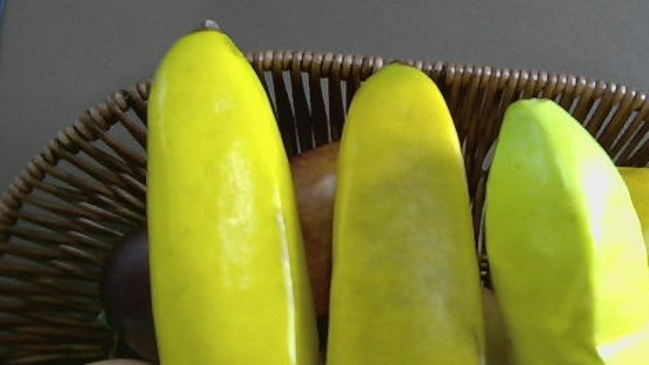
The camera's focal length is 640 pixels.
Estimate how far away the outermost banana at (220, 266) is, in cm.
15.9
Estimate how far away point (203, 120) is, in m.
0.166
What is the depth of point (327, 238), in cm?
18.3
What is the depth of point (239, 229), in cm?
15.6
